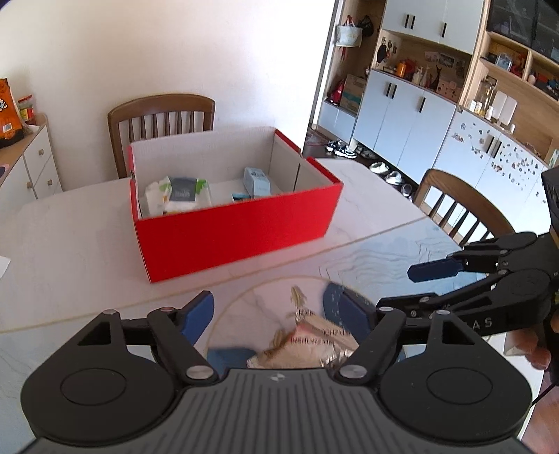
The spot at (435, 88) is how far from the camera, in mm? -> 1831 millimeters
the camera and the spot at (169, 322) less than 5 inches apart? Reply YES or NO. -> YES
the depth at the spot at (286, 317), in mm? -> 316 millimeters
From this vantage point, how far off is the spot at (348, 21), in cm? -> 221.8 centimeters
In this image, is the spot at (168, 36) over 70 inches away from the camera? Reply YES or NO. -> NO
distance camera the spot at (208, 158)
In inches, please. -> 18.2 inches
